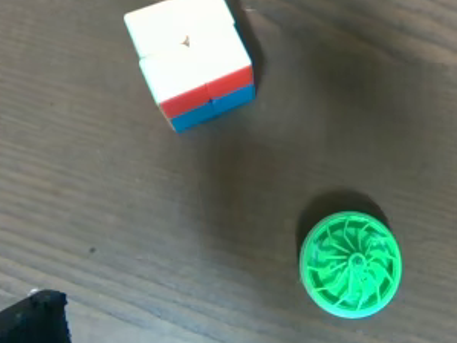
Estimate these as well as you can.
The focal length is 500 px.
(1) How much distance separates the camera from the colourful cube?
[A] 0.117 m
[B] 0.237 m
[C] 0.058 m
Solution: B
(2) gripper aperture needed for the colourful cube?
[A] 0.022 m
[B] 0.032 m
[C] 0.048 m
Solution: C
